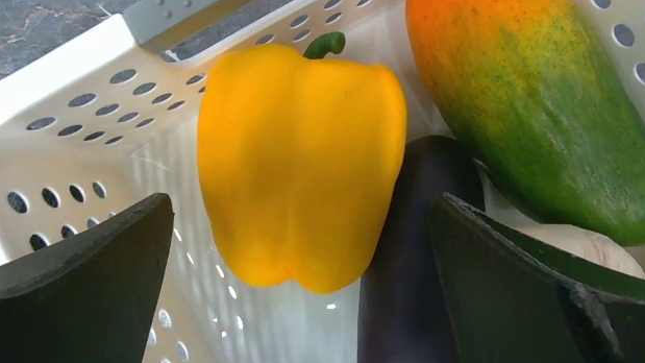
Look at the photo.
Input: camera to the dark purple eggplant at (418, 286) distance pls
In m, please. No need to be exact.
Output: ~0.15 metres
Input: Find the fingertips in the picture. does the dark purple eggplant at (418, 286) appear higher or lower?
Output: lower
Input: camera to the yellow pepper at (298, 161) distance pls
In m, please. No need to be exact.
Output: ~0.14 metres
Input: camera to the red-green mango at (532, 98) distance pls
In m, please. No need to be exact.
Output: ~0.14 metres
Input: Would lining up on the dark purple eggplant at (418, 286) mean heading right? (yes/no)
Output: yes
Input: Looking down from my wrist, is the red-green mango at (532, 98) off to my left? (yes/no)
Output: no
